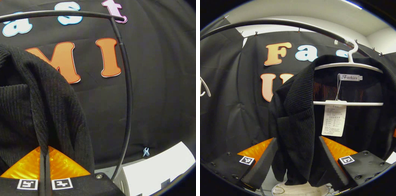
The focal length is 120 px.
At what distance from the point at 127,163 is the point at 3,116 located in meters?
1.657

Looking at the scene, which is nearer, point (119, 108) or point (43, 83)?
point (43, 83)

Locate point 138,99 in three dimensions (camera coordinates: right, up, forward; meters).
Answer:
(0.389, -0.019, 1.090)

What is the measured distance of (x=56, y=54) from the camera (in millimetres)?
754

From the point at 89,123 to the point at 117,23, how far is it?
0.994 meters

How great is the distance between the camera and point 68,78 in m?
0.834

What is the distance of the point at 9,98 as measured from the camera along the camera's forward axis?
10.9 cm

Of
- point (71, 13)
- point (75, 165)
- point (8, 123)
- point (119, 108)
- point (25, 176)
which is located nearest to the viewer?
point (25, 176)

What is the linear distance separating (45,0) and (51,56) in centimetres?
57.5

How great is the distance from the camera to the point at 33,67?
4.80 inches

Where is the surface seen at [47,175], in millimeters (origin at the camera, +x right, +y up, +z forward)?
(-32, -77, 77)

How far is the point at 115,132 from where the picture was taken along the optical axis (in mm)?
1165

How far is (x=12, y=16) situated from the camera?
140 millimetres

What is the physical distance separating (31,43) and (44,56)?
5.87 inches

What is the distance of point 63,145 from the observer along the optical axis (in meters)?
0.150

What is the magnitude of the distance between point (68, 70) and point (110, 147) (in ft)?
3.280

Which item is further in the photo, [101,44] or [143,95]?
[143,95]

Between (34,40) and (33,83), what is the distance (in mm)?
793

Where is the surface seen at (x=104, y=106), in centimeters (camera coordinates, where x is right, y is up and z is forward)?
(5.5, -7.8, 101.0)

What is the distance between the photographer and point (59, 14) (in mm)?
206

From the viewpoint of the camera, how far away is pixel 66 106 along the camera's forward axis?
5.72 inches

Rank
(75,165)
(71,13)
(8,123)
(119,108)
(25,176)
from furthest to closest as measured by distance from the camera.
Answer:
1. (119,108)
2. (71,13)
3. (8,123)
4. (75,165)
5. (25,176)

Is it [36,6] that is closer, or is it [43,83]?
[43,83]
